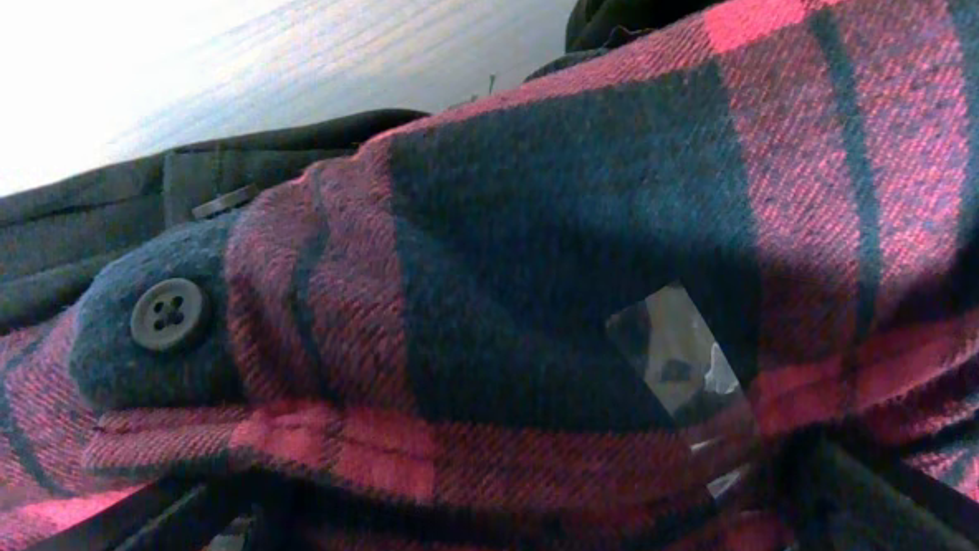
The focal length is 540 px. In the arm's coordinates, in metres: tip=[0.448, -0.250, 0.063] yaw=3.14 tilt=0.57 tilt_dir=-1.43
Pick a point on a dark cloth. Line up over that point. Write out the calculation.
Dark cloth: pixel (787, 158)
Where the gripper would land: (526, 446)
Gap right in the picture ≈ 0.036 m
Gap up in the picture ≈ 0.043 m
Picture right, in the arm's axes = (cos(yaw), sin(yaw)) = (cos(3.14), sin(3.14)) = (-1.000, 0.002)
Picture up, in the arm's axes = (-sin(yaw), cos(yaw)) = (-0.002, -1.000)
Move = gap right * picture right + gap up * picture up = 0.036 * (-1.000, 0.002) + 0.043 * (-0.002, -1.000) = (-0.036, -0.043) m
Target = tip + move = (0.448, -0.250) + (-0.036, -0.043) = (0.412, -0.293) m
Length of the move = sqrt((-0.036)^2 + (-0.043)^2) = 0.056 m
Lined up before moving (within 0.02 m)? 0.056 >= 0.02, so no
